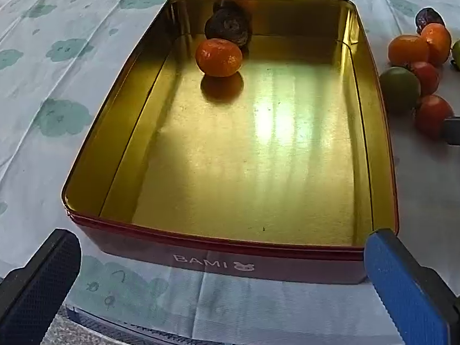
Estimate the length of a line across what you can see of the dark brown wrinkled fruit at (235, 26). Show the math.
Actual size ≈ 4.1 cm
Edge pixels: (208, 19), (250, 30)
Apparent size = sqrt((250 - 208)^2 + (30 - 19)^2) = 43 px
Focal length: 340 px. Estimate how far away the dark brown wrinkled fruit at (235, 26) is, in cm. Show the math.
Distance from the camera = focal length * actual size / apparent size = 340 * 4.1 / 43 = 32.4 cm
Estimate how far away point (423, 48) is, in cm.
26.3
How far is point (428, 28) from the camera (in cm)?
27.4
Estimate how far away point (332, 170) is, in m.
0.22
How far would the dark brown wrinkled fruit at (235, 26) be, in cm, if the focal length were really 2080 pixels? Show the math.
Distance from the camera = focal length * actual size / apparent size = 2080 * 4.1 / 43 = 198.3 cm
